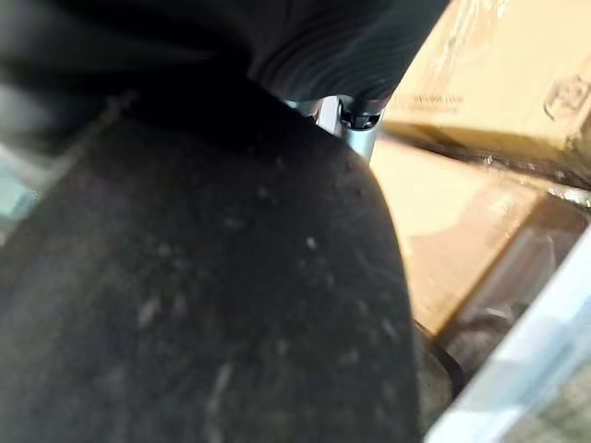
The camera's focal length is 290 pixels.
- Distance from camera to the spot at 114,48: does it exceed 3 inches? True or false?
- false
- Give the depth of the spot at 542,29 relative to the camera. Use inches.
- 9.2 inches.
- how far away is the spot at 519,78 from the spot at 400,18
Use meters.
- Somewhere around 0.266 meters.
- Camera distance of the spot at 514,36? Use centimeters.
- 25.2 centimeters, roughly.
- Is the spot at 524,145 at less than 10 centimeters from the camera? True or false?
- false
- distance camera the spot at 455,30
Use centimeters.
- It's 30.3 centimeters away.
